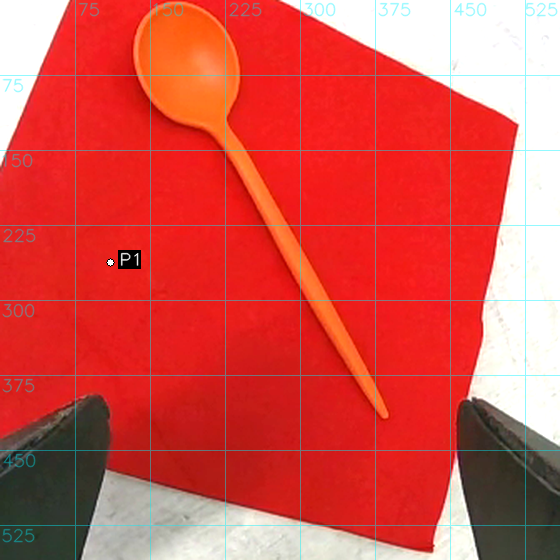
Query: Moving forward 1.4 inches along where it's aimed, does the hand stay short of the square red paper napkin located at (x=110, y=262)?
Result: Yes.
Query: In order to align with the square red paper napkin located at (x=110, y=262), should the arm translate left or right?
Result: Left.
